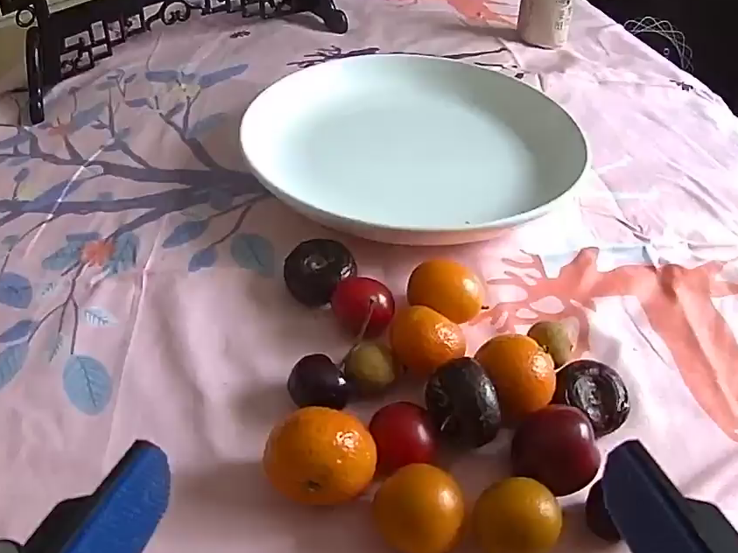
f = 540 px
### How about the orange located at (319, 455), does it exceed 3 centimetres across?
Yes

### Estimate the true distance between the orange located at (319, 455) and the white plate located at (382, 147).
27 centimetres or so.

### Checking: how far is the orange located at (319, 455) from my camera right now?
Around 20 centimetres.

